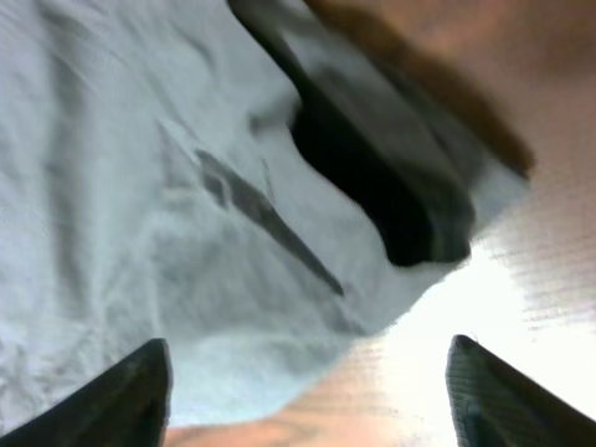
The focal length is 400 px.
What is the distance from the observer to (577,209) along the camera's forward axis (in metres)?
0.153

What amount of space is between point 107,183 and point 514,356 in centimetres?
24.3

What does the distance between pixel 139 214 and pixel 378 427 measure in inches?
7.55

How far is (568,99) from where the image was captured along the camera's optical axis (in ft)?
0.467

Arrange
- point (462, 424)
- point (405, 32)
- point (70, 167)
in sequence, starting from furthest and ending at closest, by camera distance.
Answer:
point (70, 167), point (405, 32), point (462, 424)

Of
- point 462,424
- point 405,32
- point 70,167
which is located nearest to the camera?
point 462,424

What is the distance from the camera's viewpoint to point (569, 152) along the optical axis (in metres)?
0.148

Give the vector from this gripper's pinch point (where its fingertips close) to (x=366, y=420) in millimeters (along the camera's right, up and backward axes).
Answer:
(40, -85, -147)

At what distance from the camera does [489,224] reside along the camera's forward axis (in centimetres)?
17.0

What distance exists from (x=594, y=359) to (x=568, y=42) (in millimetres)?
130

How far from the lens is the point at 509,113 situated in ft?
0.499

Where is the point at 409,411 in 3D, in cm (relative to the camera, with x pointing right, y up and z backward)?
(6.3, -10.6, -22.5)

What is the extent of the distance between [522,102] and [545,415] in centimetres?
12.6

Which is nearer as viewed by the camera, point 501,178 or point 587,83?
point 587,83

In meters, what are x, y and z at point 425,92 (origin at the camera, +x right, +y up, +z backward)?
(0.051, 0.053, -0.161)

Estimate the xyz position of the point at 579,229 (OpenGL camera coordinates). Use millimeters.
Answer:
(111, -2, -155)

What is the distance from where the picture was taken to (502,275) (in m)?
0.175

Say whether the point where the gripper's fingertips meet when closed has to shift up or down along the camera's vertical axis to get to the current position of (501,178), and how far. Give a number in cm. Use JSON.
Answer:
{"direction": "up", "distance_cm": 5.3}

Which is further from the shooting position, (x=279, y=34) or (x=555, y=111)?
(x=279, y=34)

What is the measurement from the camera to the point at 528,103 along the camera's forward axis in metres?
0.148

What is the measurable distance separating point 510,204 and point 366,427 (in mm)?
162

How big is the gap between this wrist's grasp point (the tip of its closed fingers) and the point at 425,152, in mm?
103

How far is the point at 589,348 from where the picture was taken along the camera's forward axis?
16.9 cm

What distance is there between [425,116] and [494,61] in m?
0.031

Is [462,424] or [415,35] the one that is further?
[415,35]

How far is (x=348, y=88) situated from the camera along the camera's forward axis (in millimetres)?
166

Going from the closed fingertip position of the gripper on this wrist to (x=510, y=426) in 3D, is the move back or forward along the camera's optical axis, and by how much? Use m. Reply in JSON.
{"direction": "back", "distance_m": 0.028}
